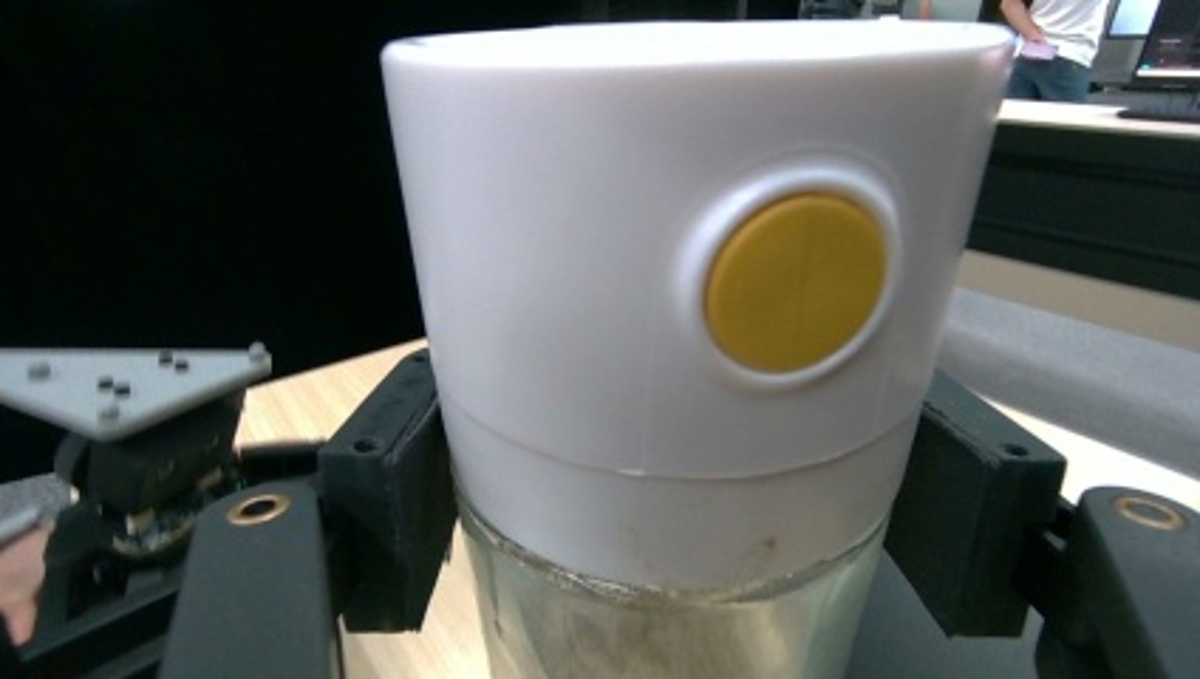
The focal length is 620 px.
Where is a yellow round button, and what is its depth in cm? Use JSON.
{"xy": [796, 281], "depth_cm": 5.3}
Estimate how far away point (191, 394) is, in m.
0.200
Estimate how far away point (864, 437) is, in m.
0.066
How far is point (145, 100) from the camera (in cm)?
102.3
